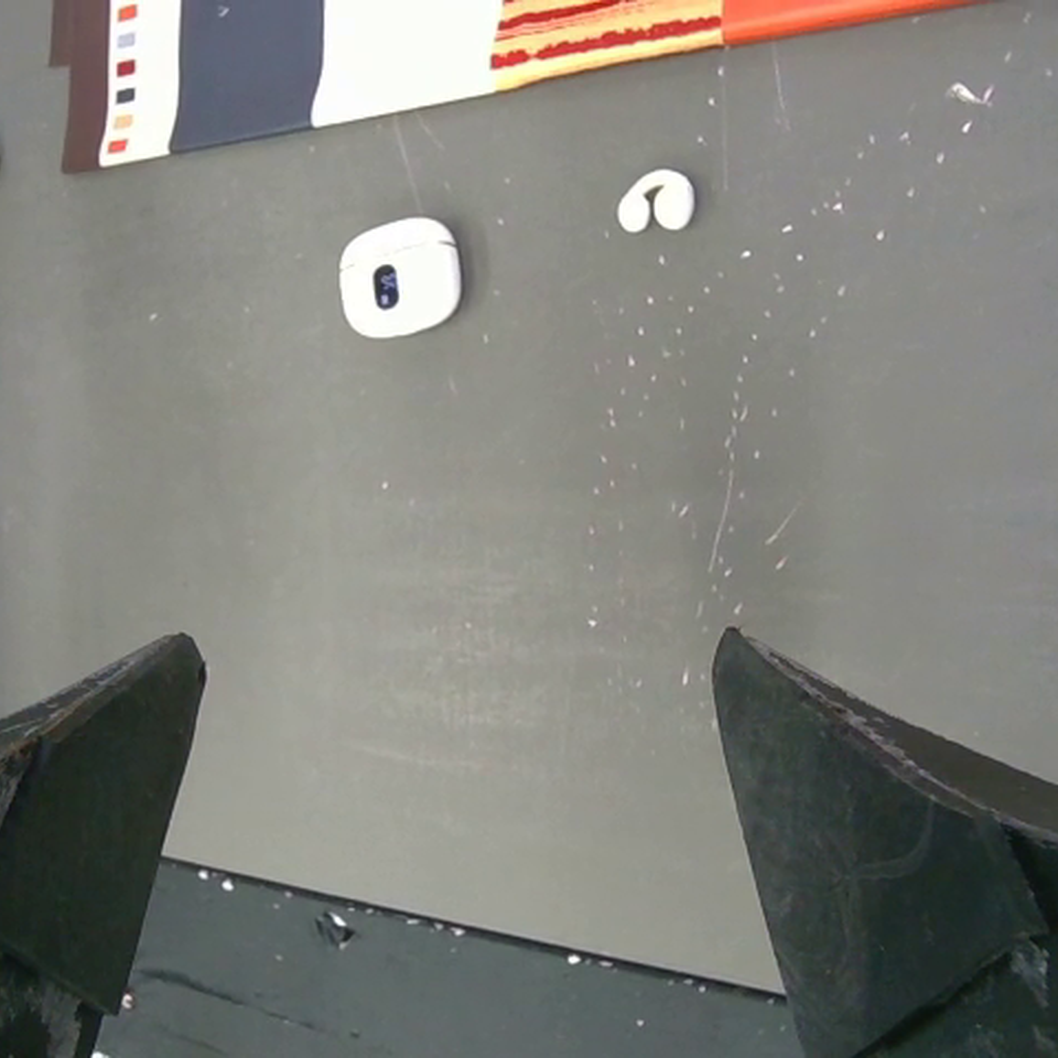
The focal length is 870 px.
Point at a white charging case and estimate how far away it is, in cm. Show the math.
Position in the image: (402, 281)
Endpoints: (387, 226), (413, 333)
Size in pixels = √((413 − 387)² + (333 − 226)²) = 110 px
True size ≈ 4.5 cm
Depth = focal length × true size ÷ size in pixels = 870 × 4.5 ÷ 110 = 35.6 cm
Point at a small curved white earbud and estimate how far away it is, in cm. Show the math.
Position in the image: (671, 188)
Endpoints: (619, 203), (694, 199)
Size in pixels = √((694 − 619)² + (203 − 199)²) = 75 px
True size ≈ 2.8 cm
Depth = focal length × true size ÷ size in pixels = 870 × 2.8 ÷ 75 = 32.5 cm
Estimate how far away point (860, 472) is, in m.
0.295
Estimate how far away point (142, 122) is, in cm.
44.5
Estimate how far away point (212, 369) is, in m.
0.429
